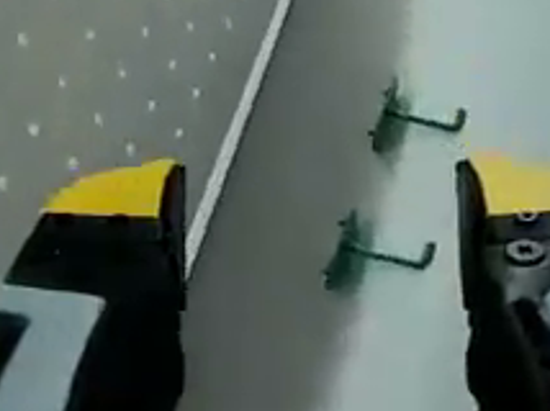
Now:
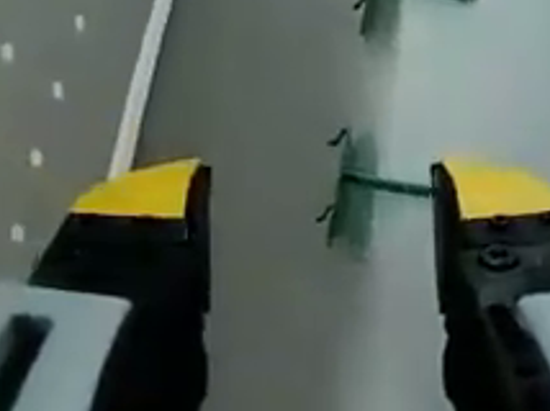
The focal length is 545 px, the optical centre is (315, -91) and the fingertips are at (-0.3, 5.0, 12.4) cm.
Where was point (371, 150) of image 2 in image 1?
[370, 231]
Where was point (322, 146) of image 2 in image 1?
[333, 224]
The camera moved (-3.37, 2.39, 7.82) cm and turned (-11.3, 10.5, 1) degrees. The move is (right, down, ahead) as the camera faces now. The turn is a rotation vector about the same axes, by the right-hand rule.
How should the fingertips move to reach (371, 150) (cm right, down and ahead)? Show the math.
Same point in image 1: (370, 231)
Lens distortion: too large to triangulate
Estimated depth ~ 16.9 cm
Right of the camera ~ 1.9 cm
Down from the camera ~ 8.1 cm
From the fingertips = (right, down, depth) - fingertips = (1.9, 8.1, 16.9) - (-0.3, 5.0, 12.4) = (2.2, 3.1, 4.5) cm
Between the fingers? no
